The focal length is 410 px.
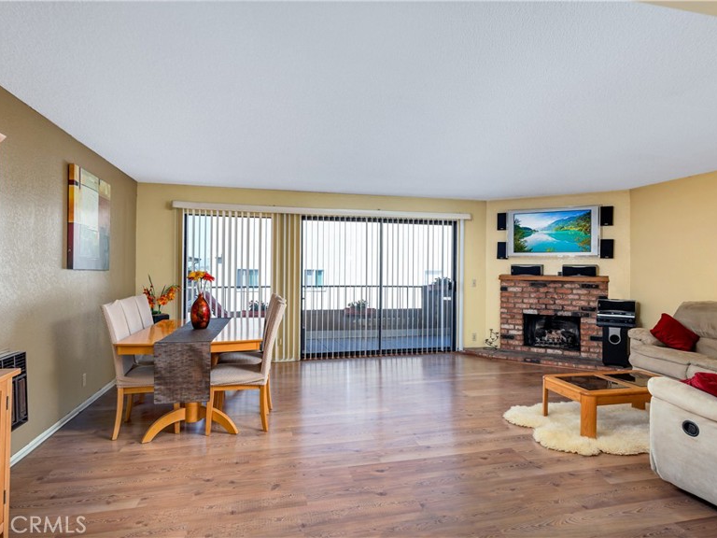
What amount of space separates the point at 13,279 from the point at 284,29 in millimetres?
2457

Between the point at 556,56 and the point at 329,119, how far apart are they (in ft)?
5.17

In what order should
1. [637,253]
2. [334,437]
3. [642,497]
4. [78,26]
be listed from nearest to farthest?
[78,26], [642,497], [334,437], [637,253]

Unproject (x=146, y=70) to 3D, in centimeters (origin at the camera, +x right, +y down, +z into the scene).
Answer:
(-120, -112, 236)

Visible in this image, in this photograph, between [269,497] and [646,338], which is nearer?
[269,497]

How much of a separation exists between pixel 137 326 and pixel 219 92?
2.39 m

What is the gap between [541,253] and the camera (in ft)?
20.2

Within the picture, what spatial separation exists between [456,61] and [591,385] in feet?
9.05

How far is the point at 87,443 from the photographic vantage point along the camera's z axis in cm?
309

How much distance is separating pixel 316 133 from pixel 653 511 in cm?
335

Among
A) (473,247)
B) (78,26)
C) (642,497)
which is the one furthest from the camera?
(473,247)

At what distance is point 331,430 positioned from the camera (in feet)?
11.0

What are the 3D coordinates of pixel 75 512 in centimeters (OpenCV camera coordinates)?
(-150, 129, 223)

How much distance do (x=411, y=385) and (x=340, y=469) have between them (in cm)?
207

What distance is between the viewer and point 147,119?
3152mm

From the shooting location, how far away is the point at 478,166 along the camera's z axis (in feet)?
14.5

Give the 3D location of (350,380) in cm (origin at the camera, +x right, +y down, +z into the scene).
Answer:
(-9, 131, 483)

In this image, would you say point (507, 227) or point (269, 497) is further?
point (507, 227)

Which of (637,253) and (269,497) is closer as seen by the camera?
(269,497)

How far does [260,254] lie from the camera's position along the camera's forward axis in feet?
19.0

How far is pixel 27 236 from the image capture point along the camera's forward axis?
297 centimetres

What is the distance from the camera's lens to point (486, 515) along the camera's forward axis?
218 centimetres

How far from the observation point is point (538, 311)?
614 centimetres
